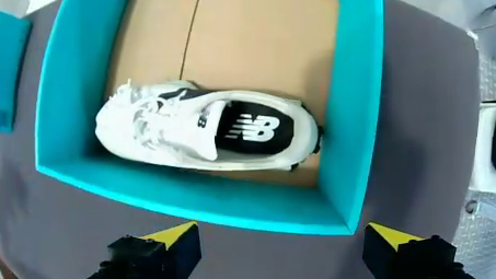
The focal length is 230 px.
Question: When handing tools across in bottom-to-top image order, which of the teal shoebox or the white shoe passes over first?
Answer: the white shoe

Question: If something is placed just right of the teal shoebox in the picture, is it on the side of the teal shoebox that faces the white shoe?
Answer: no

Question: If you covered the right half of this photo with your hand, would most of the teal shoebox still be visible?
Answer: no

